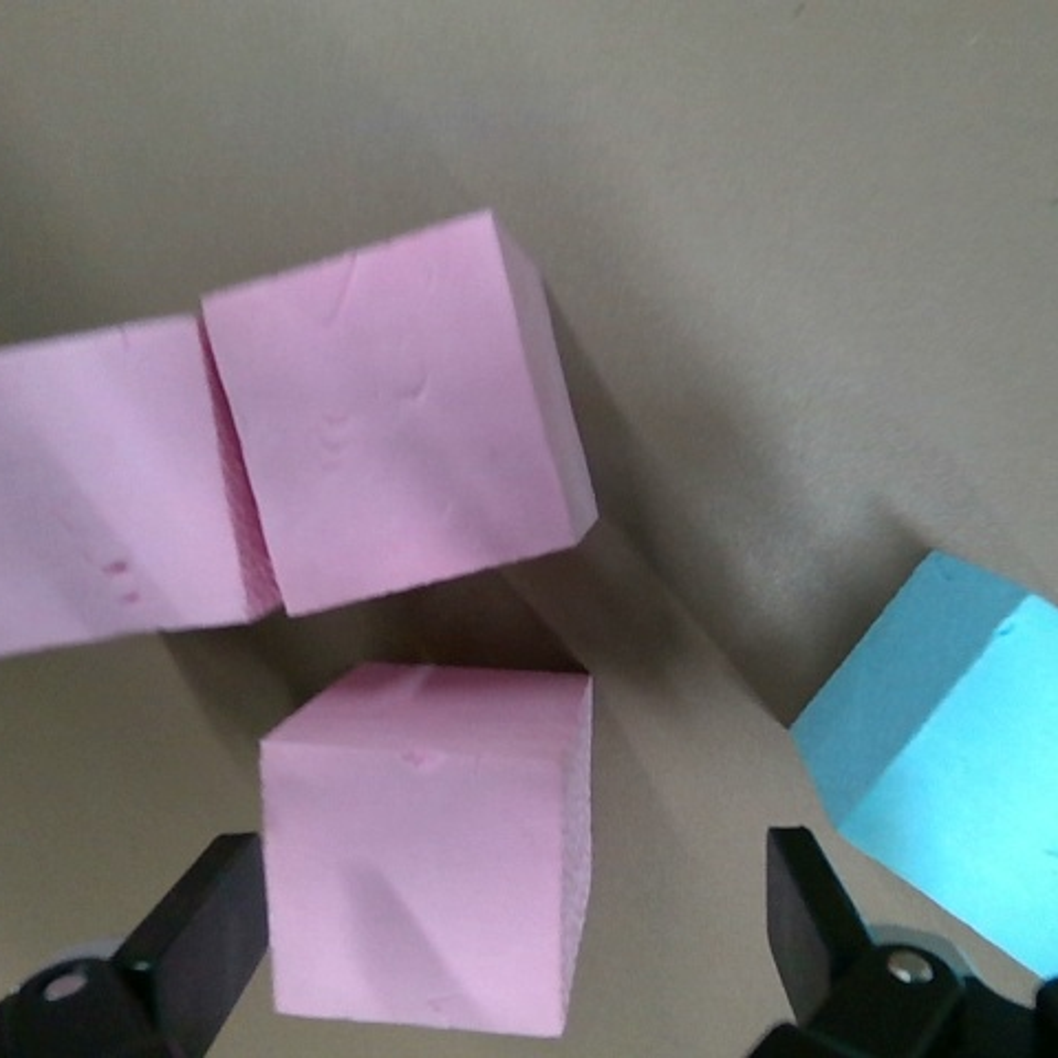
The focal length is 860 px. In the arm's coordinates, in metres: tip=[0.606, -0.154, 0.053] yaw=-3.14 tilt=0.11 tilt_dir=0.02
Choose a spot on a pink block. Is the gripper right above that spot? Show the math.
Pink block: pixel (428, 858)
Going straight down, the gripper lands at: (517, 842)
Error right in the picture ~ -0.018 m
Error up in the picture ~ -0.003 m
Picture right, in the arm's axes = (cos(yaw), sin(yaw)) = (cos(-3.14), sin(-3.14)) = (-1.000, -0.002)
Picture up, in the arm's axes = (-sin(yaw), cos(yaw)) = (0.002, -1.000)
Move = error right * picture right + error up * picture up = -0.018 * (-1.000, -0.002) + (-0.003) * (0.002, -1.000) = (0.018, 0.003) m
Goal = tip + move = (0.606, -0.154) + (0.018, 0.003) = (0.624, -0.151) m
Distance to move = sqrt(0.018**2 + 0.003**2) = 0.018 m
Lined up (within 0.02 m)? 0.018 < 0.02, so yes
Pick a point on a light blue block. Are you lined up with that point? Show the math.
Light blue block: pixel (988, 748)
Going straight down, the gripper lands at: (517, 842)
Error right in the picture ~ 0.085 m
Error up in the picture ~ 0.022 m
Picture right, in the arm's axes = (cos(yaw), sin(yaw)) = (cos(-3.14), sin(-3.14)) = (-1.000, -0.002)
Picture up, in the arm's axes = (-sin(yaw), cos(yaw)) = (0.002, -1.000)
Move = error right * picture right + error up * picture up = 0.085 * (-1.000, -0.002) + 0.022 * (0.002, -1.000) = (-0.085, -0.022) m
Goal = tip + move = (0.606, -0.154) + (-0.085, -0.022) = (0.521, -0.176) m
Distance to move = sqrt((-0.085)**2 + (-0.022)**2) = 0.088 m
Lined up (within 0.02 m)? 0.088 >= 0.02, so no
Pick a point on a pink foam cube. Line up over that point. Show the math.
Pink foam cube: pixel (80, 452)
Going straight down, the gripper lands at: (517, 842)
Error right in the picture ~ -0.086 m
Error up in the picture ~ 0.075 m
Picture right, in the arm's axes = (cos(yaw), sin(yaw)) = (cos(-3.14), sin(-3.14)) = (-1.000, -0.002)
Picture up, in the arm's axes = (-sin(yaw), cos(yaw)) = (0.002, -1.000)
Move = error right * picture right + error up * picture up = -0.086 * (-1.000, -0.002) + 0.075 * (0.002, -1.000) = (0.086, -0.075) m
Goal = tip + move = (0.606, -0.154) + (0.086, -0.075) = (0.692, -0.229) m
Distance to move = sqrt(0.086**2 + (-0.075)**2) = 0.114 m
Lined up to begin with (within 0.02 m)? 0.114 >= 0.02, so no
